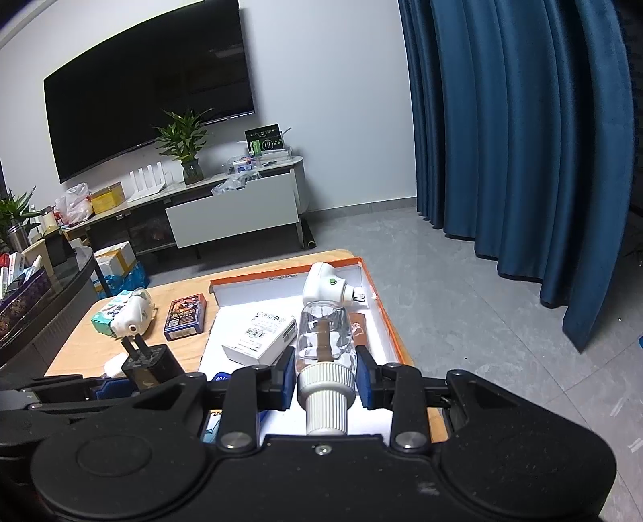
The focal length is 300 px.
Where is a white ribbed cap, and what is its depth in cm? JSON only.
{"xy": [324, 385], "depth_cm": 10.9}
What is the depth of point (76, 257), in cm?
71.2
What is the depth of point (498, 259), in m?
1.11
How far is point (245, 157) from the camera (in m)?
1.50
